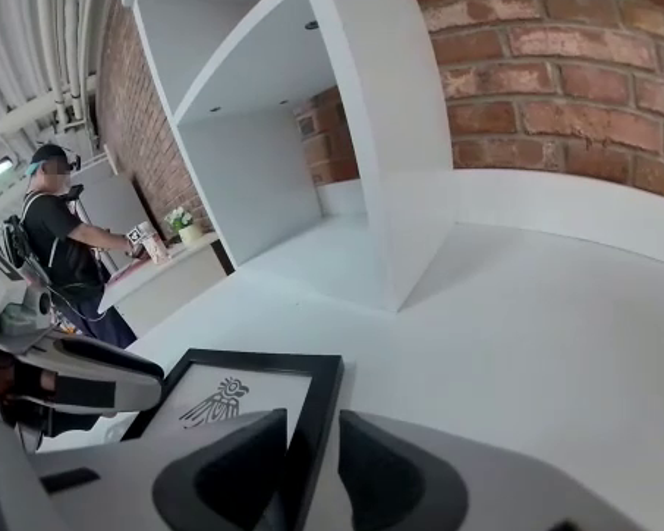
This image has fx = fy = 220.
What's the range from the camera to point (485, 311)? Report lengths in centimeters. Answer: I'd estimate 15.9 cm.
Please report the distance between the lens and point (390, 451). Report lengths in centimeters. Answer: Approximately 5.8 cm.
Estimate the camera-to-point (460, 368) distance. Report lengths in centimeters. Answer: 12.2 cm from the camera.
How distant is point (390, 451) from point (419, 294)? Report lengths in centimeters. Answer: Around 15.6 cm.
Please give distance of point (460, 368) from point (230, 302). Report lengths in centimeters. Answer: That's roughly 26.4 cm.
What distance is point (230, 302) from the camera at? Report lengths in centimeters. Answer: 27.1 cm, roughly.
